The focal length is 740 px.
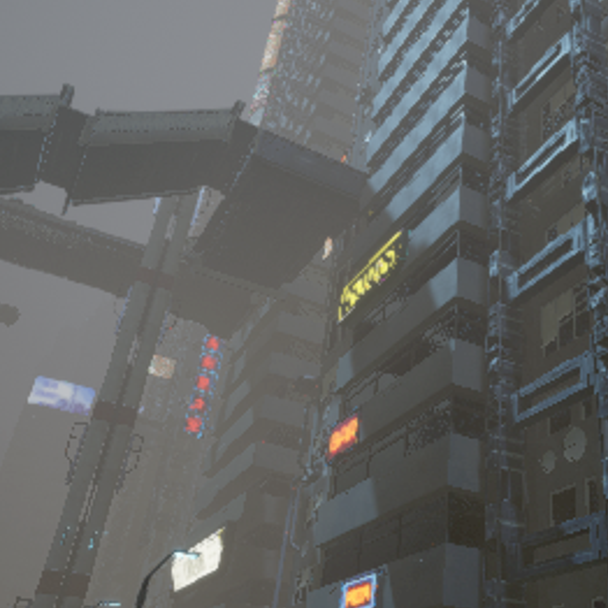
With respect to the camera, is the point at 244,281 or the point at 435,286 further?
the point at 244,281

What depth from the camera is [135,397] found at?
1790 inches

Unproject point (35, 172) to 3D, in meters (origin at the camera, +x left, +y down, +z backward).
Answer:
(10.92, -5.62, -34.63)

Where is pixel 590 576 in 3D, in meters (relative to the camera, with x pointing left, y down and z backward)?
(-7.14, 6.80, -17.53)

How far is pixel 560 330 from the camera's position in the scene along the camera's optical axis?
22.1 m

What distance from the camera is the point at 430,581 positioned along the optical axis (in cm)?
1896

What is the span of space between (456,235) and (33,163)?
1884 cm

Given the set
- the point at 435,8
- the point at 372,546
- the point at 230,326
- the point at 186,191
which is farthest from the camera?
the point at 230,326

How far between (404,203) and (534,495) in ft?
43.4

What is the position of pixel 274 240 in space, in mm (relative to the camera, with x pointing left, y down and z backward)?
(1220, -3448, -40923)

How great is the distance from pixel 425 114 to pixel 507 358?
511 inches

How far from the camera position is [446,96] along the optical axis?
94.2ft

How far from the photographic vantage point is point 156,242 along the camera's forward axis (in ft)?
165

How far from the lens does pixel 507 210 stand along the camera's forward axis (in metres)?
23.7

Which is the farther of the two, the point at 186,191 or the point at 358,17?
the point at 358,17

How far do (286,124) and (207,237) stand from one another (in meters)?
31.0

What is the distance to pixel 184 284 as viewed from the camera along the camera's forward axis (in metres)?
52.4

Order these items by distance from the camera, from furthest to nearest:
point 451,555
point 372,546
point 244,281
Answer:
1. point 244,281
2. point 372,546
3. point 451,555

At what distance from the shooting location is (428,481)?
20684 mm

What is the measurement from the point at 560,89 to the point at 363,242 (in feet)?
35.0

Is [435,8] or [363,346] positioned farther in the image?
[435,8]

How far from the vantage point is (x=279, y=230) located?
40.1 meters

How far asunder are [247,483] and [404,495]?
91.8ft
